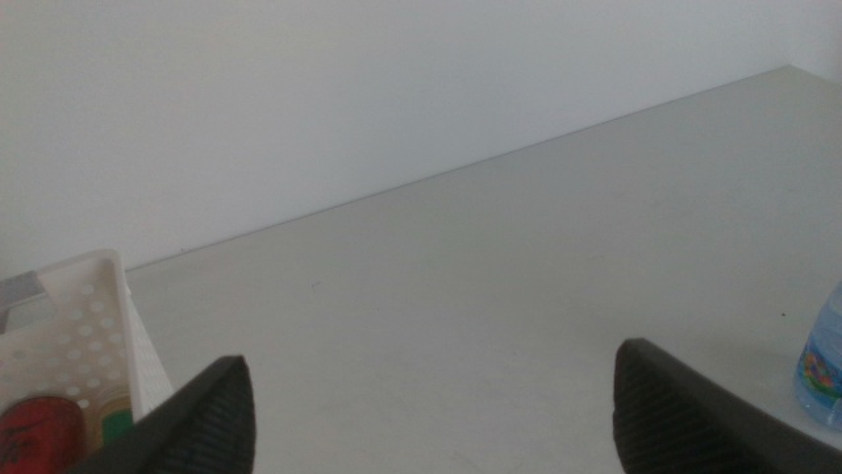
With respect to the bottle at pixel [817, 383], is the red can at pixel [42, 423] on the right or the left as seen in the photo? -> left
Would going 60 centimeters forward leave the gripper's fingertips short of the red can at pixel [42, 423]? -> no
